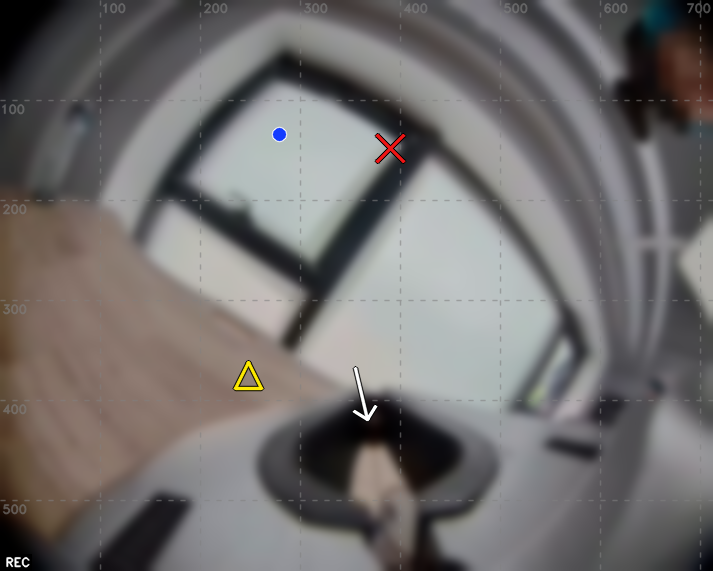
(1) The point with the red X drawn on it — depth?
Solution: 79cm.
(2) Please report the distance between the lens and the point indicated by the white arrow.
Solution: 9cm.
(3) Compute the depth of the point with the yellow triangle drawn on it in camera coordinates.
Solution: 28cm.
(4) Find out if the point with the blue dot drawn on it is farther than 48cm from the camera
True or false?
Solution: True.
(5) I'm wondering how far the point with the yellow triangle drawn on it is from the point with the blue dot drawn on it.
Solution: 99cm.
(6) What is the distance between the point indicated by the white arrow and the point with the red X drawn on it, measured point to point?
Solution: 103cm.
